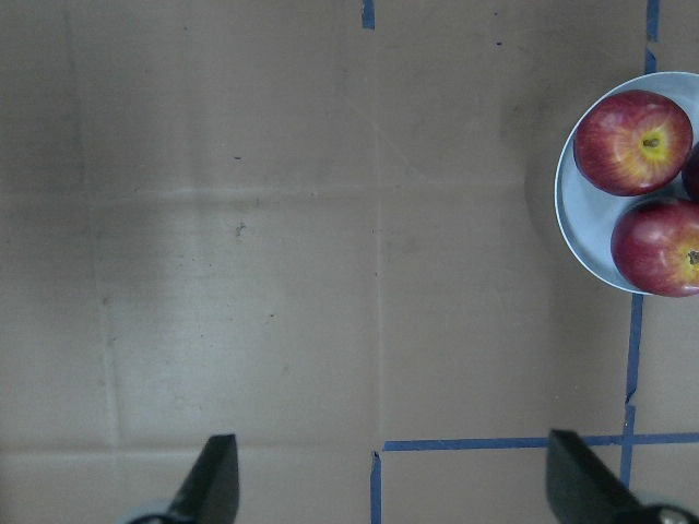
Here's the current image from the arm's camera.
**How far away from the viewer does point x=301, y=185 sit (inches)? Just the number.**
17.2

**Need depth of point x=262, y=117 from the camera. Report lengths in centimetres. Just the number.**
42.9

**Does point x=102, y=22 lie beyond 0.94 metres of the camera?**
No.

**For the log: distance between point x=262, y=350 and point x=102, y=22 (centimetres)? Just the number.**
30.9

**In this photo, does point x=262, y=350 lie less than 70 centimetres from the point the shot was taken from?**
Yes.

